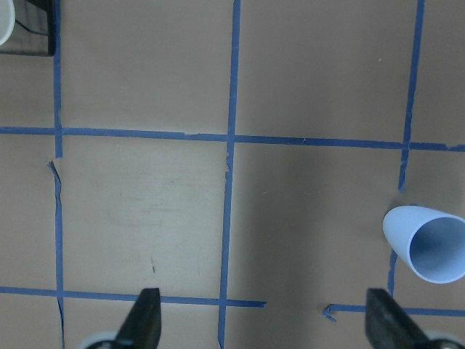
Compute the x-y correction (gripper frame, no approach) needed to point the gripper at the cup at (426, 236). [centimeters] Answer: 24.6 right and 5.8 down
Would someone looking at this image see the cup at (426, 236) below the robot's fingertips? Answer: no
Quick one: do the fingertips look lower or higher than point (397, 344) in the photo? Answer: higher
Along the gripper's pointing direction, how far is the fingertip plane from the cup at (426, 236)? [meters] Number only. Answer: 0.293
